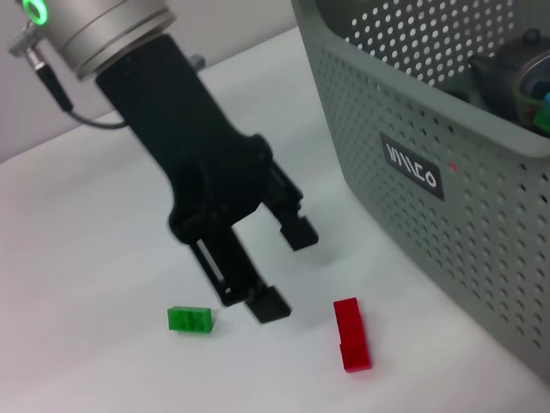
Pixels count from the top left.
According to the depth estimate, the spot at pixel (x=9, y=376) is 402 millimetres from the camera.
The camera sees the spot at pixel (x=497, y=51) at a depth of 472 millimetres.
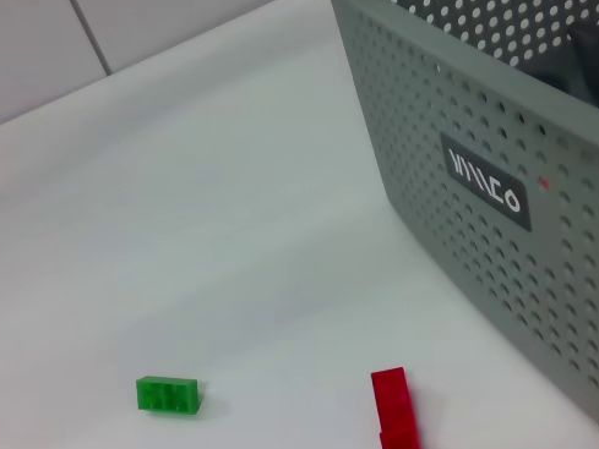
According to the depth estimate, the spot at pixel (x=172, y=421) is 375 millimetres from the camera.
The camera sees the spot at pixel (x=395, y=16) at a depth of 293 millimetres.
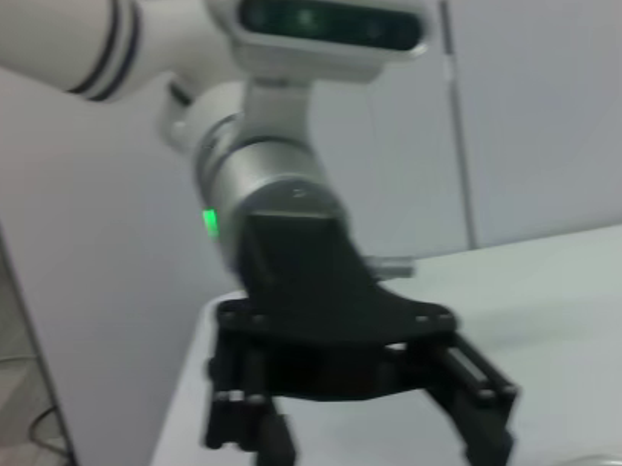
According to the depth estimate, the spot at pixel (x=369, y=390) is 347 millimetres from the camera.
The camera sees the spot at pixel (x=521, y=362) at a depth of 582 millimetres.
